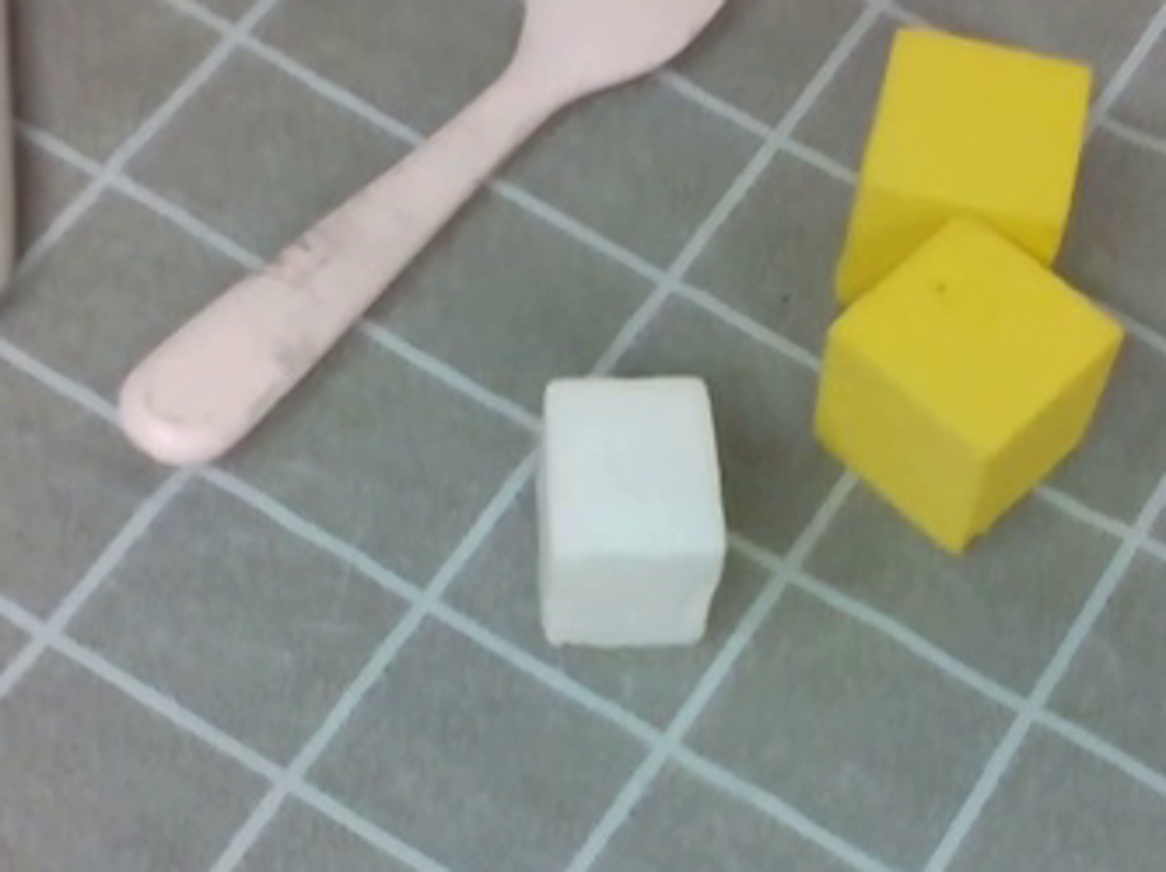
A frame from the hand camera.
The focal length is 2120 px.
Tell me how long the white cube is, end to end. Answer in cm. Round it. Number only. 5
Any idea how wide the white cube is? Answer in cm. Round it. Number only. 3
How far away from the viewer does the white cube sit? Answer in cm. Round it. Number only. 34
